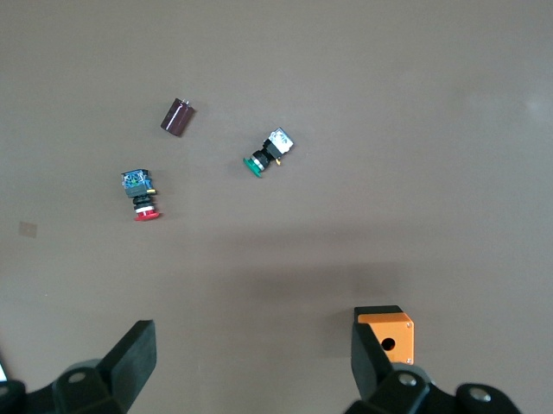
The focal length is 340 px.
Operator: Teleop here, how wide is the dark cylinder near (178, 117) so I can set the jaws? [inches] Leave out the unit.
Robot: 1.4
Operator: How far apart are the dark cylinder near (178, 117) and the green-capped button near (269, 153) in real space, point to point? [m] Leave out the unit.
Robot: 0.149
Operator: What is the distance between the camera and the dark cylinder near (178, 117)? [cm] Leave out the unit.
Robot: 51.0
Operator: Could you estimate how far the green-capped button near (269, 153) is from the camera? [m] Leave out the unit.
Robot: 0.514
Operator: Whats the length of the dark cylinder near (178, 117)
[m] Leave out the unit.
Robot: 0.053
